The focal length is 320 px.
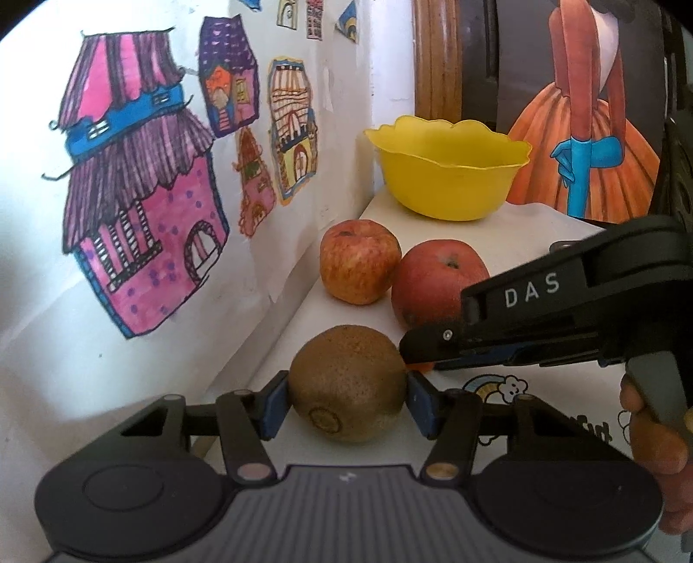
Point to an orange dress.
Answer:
(629, 184)

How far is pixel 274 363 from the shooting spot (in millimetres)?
197

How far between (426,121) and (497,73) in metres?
0.33

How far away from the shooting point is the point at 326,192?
28.5cm

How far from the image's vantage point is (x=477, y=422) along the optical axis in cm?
8.1

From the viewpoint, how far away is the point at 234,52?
0.387 feet

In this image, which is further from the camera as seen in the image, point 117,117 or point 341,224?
point 341,224

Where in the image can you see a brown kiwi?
[347,383]

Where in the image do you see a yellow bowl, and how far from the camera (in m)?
(451,173), 0.310 m

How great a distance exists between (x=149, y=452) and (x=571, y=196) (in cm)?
93.6

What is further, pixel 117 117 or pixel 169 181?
pixel 169 181

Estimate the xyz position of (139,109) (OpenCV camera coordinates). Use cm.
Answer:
(-7.3, -6.7, 7.9)

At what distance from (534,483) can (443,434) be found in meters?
0.03

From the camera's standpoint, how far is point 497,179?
1.035 feet

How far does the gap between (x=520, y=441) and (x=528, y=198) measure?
809 mm

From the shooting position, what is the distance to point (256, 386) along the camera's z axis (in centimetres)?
18.1

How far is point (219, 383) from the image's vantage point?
0.15 meters

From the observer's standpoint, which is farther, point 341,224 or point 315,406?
point 341,224

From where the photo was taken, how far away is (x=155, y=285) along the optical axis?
104 mm

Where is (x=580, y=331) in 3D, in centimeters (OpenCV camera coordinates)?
(7.8, 1.0, 8.7)
